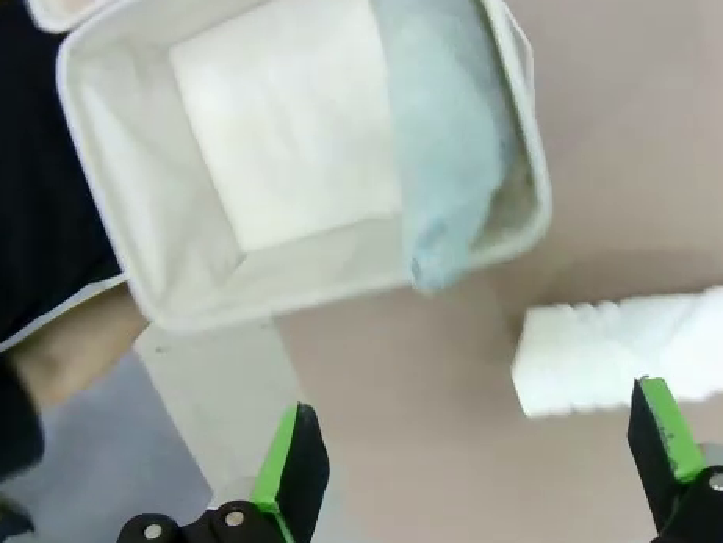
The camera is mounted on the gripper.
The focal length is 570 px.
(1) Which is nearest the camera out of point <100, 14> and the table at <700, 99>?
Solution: point <100, 14>
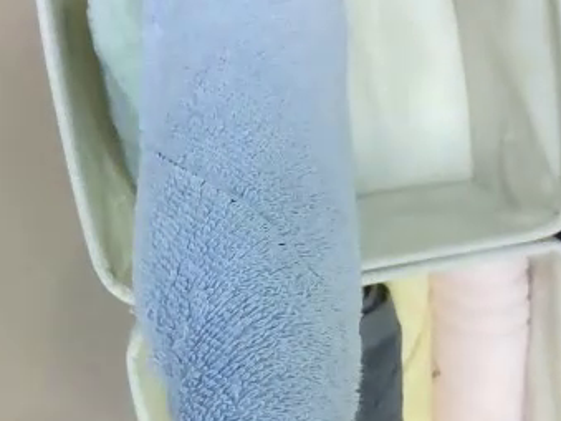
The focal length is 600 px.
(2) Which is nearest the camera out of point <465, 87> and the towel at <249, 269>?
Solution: towel at <249, 269>
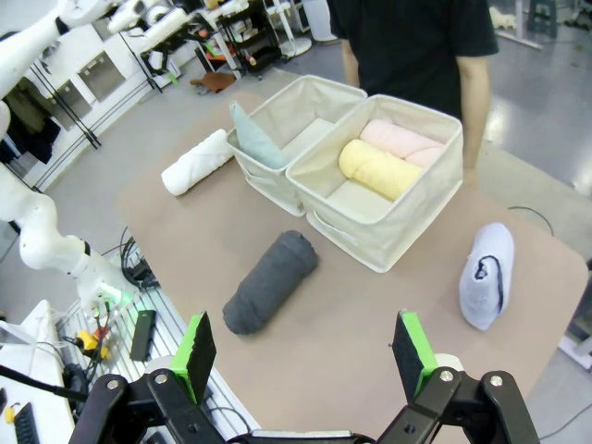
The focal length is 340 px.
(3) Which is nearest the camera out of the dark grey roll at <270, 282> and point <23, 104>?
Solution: dark grey roll at <270, 282>
